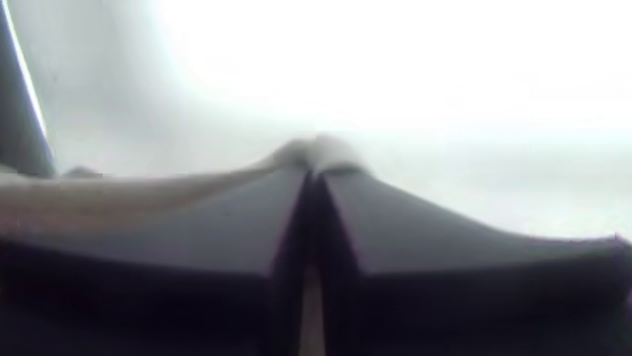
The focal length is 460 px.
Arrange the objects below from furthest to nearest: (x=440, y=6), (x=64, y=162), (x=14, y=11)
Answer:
(x=64, y=162), (x=14, y=11), (x=440, y=6)

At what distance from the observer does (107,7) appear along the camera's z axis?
2.892ft

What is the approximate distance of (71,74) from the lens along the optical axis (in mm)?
1063

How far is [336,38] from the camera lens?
723mm

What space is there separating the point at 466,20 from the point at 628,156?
0.37 m

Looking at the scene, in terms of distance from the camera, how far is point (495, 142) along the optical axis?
724mm

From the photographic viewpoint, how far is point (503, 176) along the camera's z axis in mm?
755

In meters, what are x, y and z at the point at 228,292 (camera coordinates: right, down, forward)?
(-0.008, 0.011, 0.041)

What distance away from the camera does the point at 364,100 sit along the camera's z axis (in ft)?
2.53

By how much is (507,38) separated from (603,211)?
15.06 inches

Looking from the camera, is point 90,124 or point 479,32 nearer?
point 479,32

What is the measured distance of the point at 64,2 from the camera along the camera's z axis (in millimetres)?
932

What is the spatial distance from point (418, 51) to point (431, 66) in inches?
1.26

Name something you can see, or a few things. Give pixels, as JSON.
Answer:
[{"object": "shirt", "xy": [78, 204]}]

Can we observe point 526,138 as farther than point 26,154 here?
No

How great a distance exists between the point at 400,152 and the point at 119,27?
0.65 metres

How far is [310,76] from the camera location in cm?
78.4

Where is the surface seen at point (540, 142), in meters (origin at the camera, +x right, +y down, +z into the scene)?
(0.368, -0.042, 0.693)
